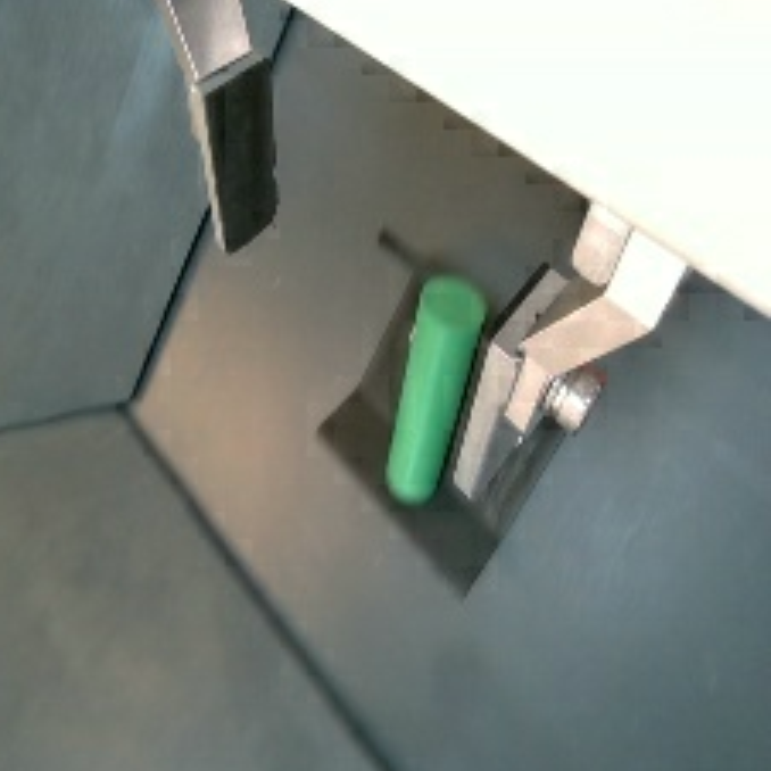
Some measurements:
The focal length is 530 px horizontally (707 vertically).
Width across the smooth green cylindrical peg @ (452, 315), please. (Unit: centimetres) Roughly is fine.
3 centimetres
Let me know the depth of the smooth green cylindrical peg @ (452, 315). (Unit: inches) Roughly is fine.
10 inches
